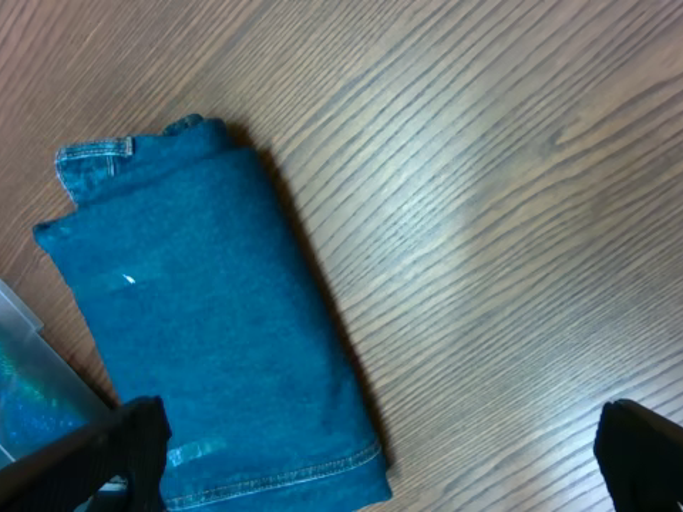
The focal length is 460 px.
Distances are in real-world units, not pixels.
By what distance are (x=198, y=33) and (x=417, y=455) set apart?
1.205ft

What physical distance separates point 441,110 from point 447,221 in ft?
0.250

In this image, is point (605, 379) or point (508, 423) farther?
point (508, 423)

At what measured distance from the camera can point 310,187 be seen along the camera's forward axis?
349 millimetres

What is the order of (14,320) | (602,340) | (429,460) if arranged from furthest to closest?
(14,320) > (429,460) > (602,340)

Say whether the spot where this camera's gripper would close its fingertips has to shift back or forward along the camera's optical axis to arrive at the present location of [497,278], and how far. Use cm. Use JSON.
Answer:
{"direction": "forward", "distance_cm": 22.5}

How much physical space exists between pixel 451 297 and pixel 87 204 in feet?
0.856

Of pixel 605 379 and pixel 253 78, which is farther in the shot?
pixel 253 78

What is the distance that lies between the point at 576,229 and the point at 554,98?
0.087m

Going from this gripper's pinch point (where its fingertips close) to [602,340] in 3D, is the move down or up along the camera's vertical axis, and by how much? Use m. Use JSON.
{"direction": "down", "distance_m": 0.025}

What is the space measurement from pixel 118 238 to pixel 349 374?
0.187m

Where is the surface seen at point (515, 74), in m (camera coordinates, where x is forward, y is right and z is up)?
(0.291, 0.114, 0.118)

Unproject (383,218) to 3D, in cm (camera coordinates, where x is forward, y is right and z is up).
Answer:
(33.6, 3.2, 2.8)

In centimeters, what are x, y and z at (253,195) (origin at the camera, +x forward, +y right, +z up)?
(31.9, -5.8, 4.1)

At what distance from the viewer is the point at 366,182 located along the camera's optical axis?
335mm

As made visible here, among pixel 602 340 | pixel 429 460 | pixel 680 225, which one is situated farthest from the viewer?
pixel 429 460

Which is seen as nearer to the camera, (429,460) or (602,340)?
(602,340)

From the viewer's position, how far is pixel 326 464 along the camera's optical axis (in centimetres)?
34.1

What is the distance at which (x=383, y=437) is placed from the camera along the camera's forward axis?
372 mm

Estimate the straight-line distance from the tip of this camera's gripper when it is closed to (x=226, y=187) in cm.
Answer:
24.5

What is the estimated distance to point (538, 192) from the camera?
30.0cm

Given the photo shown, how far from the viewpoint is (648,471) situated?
0.074 meters

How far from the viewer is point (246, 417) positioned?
0.348m

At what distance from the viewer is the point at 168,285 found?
0.332 meters

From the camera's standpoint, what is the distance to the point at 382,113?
0.322 meters

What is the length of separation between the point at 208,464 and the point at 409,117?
0.301 m

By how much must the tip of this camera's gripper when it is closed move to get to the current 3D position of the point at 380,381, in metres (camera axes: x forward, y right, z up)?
(0.268, 0.023, -0.065)
